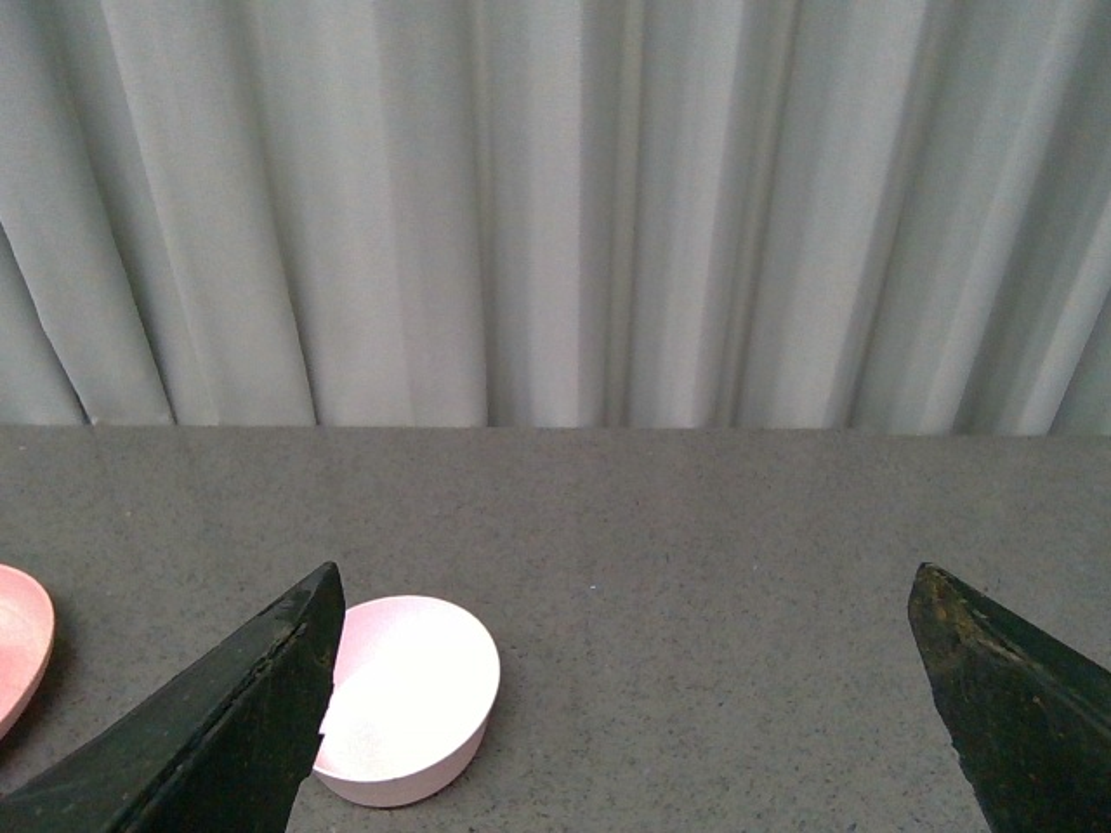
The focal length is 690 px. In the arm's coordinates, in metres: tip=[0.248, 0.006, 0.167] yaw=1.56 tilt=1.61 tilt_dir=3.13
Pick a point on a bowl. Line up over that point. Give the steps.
Bowl: at (408, 698)
Spot straight below the gripper: below the image
Error right in the image ≈ -0.105 m
Error up in the image ≈ 0.221 m
Image right, in the arm's axes = (cos(yaw), sin(yaw)) = (cos(1.56), sin(1.56)) = (0.011, 1.000)
Image up, in the arm's axes = (-sin(yaw), cos(yaw)) = (-1.000, 0.011)
Move = error right * image right + error up * image up = -0.105 * (0.011, 1.000) + 0.221 * (-1.000, 0.011) = (-0.222, -0.103) m
New position = tip + move = (0.248, 0.006) + (-0.222, -0.103) = (0.026, -0.097) m
Distance to move = sqrt((-0.222)^2 + (-0.103)^2) = 0.245 m
Already lined up (within 0.02 m)? 0.245 >= 0.02, so no
